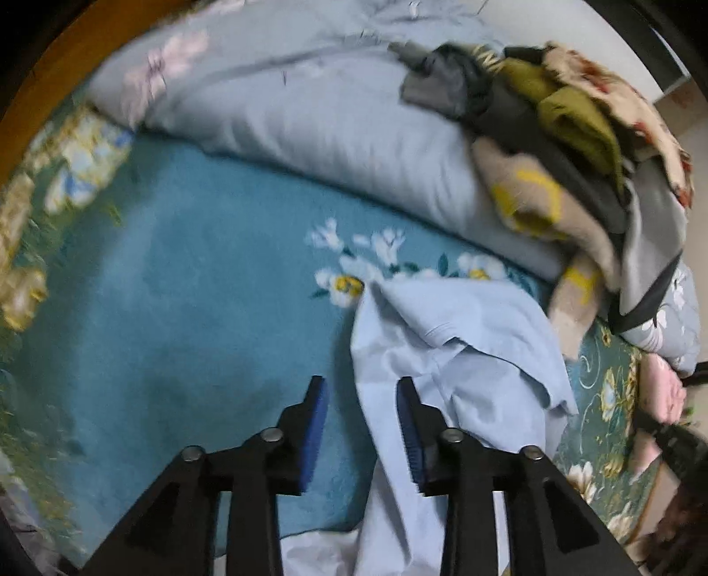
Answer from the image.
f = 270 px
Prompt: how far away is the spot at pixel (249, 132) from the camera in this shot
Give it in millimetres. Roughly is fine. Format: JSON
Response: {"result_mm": 211}

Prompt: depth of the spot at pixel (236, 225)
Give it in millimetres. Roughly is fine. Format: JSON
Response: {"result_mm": 217}

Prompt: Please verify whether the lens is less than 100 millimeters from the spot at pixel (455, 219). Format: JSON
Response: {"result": false}

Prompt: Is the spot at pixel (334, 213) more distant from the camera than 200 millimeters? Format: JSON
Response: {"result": true}

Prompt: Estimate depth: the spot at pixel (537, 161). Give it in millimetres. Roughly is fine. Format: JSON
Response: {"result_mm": 198}

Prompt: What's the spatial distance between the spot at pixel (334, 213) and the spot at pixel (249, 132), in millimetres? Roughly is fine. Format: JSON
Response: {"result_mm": 121}

